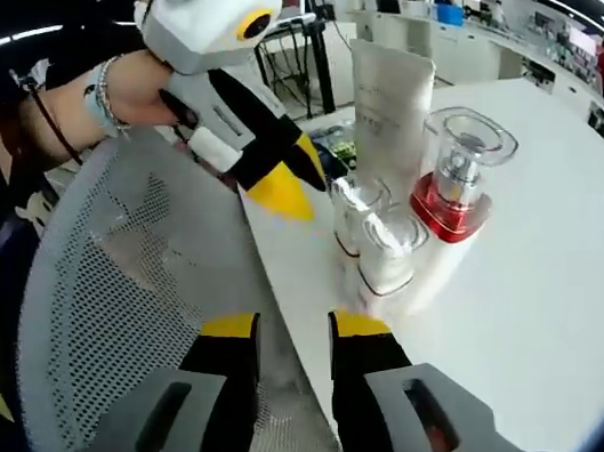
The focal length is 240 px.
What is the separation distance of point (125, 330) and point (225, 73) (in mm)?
195

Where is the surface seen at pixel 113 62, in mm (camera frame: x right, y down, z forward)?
(-145, -122, 109)

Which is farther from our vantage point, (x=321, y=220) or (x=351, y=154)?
(x=351, y=154)

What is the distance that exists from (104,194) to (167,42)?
128 millimetres

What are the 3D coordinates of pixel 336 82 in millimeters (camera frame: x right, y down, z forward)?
(304, -1220, 1792)

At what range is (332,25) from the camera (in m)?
1.381

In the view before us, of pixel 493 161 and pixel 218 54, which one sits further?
pixel 218 54

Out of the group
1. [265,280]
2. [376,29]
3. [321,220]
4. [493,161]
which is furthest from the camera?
[376,29]

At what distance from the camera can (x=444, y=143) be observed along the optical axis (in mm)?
85

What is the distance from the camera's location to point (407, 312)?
184mm

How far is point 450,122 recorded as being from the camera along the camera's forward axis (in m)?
0.081

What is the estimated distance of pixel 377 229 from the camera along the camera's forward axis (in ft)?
0.362

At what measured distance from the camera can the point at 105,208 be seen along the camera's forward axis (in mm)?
144

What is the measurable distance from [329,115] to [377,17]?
342.9 centimetres

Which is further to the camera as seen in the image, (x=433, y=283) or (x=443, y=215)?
(x=433, y=283)

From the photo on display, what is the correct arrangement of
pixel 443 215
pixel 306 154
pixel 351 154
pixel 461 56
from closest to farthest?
pixel 443 215 → pixel 306 154 → pixel 351 154 → pixel 461 56

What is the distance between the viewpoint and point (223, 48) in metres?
0.107

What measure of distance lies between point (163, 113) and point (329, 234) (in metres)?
0.198

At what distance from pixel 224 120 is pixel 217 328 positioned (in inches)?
4.49

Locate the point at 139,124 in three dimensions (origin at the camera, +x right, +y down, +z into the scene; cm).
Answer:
(-13.4, -8.2, 15.4)

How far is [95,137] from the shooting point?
0.454ft

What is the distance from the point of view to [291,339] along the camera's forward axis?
198 millimetres

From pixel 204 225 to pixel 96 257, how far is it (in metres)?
0.135
